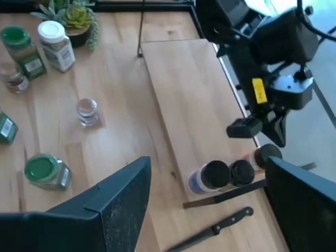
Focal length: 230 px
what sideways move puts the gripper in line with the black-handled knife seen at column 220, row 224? Maybe 0.057 metres to the right.
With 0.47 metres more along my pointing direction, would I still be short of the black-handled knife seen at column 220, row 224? No
